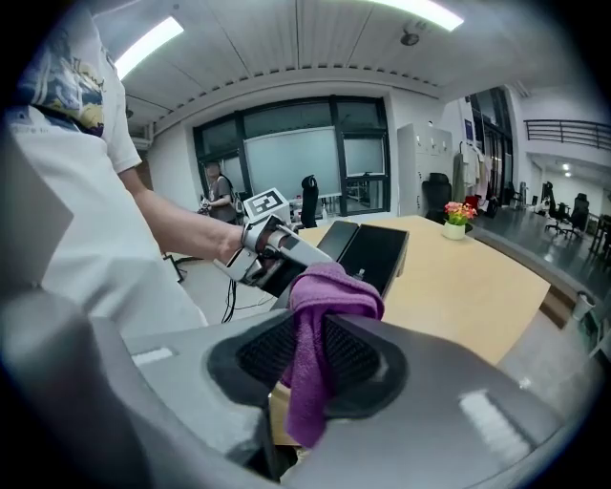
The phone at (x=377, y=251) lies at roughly 7.0 inches from the camera.
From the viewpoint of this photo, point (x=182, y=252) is 8.6 inches away.
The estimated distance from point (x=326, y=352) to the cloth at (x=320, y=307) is 1.4 inches.
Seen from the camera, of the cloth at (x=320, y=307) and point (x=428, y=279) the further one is point (x=428, y=279).
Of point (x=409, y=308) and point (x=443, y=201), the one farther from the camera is point (x=443, y=201).
